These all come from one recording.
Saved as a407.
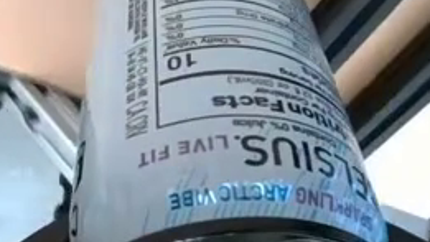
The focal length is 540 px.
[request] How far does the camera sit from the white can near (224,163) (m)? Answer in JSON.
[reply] {"estimate_m": 0.076}
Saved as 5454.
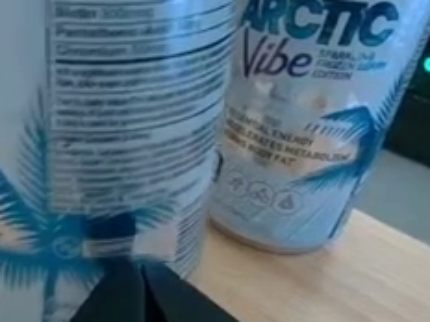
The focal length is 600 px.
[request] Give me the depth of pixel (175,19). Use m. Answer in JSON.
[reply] {"estimate_m": 0.106}
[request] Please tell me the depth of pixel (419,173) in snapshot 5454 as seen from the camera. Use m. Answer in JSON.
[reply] {"estimate_m": 2.370}
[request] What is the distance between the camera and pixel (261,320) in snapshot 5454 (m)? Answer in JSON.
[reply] {"estimate_m": 0.183}
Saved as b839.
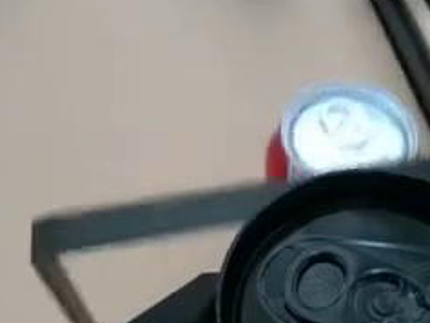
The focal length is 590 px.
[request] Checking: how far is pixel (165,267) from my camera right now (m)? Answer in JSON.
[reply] {"estimate_m": 0.340}
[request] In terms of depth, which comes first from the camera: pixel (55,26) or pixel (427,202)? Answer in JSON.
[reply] {"estimate": "pixel (427,202)"}
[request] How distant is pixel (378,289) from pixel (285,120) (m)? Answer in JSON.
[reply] {"estimate_m": 0.155}
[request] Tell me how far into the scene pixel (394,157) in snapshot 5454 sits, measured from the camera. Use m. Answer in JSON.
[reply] {"estimate_m": 2.433}
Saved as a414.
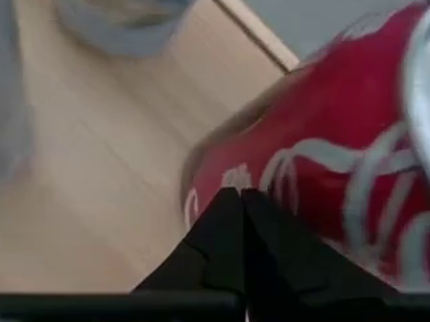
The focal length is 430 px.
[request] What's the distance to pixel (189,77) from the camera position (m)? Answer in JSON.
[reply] {"estimate_m": 0.190}
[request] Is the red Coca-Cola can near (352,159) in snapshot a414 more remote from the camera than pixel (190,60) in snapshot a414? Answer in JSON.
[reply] {"estimate": false}
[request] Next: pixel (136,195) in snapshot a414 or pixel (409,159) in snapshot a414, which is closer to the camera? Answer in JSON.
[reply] {"estimate": "pixel (409,159) in snapshot a414"}
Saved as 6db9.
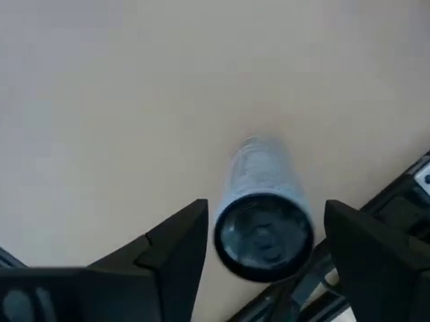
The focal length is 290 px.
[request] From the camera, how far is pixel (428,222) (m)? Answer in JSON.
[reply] {"estimate_m": 0.219}
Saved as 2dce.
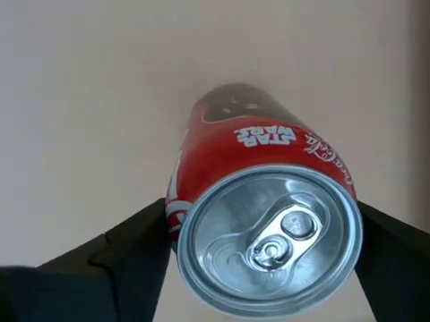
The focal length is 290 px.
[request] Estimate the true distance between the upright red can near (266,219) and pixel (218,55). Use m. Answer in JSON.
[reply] {"estimate_m": 0.126}
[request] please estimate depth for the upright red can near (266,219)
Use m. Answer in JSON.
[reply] {"estimate_m": 0.080}
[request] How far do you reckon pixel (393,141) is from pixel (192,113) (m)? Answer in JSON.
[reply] {"estimate_m": 0.144}
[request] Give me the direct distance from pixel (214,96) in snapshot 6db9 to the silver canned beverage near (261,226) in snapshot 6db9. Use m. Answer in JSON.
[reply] {"estimate_m": 0.155}
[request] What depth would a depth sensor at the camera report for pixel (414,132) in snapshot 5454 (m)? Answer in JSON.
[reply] {"estimate_m": 2.374}
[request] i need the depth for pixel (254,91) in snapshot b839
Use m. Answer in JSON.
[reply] {"estimate_m": 0.423}
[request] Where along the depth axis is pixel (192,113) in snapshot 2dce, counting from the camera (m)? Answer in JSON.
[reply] {"estimate_m": 0.178}
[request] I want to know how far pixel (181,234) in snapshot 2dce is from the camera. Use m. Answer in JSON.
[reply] {"estimate_m": 0.081}
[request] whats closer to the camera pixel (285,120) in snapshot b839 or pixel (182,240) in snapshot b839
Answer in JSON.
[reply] {"estimate": "pixel (285,120) in snapshot b839"}
